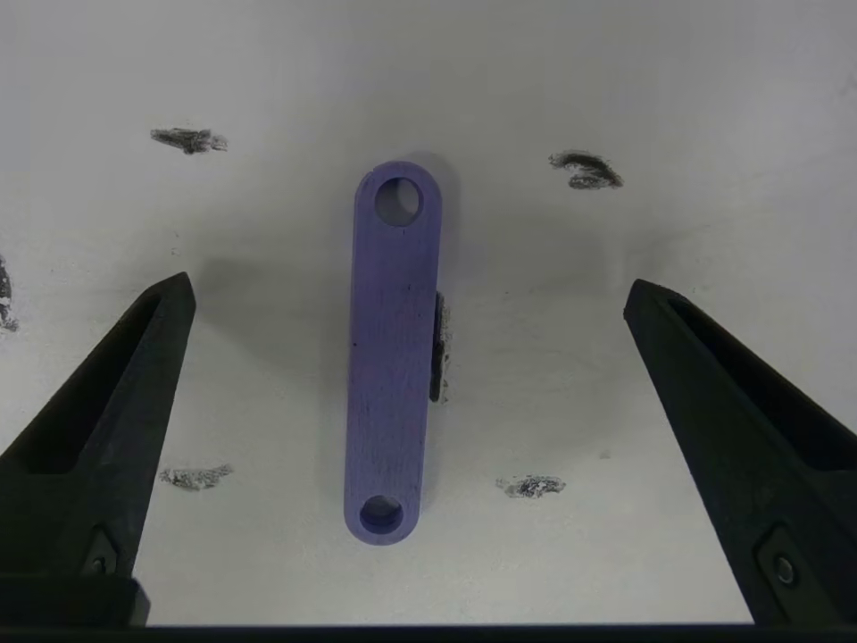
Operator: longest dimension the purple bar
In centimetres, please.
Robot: 8.7 cm
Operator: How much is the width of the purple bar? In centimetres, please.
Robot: 1.9 cm
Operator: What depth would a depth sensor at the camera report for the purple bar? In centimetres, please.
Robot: 12.7 cm
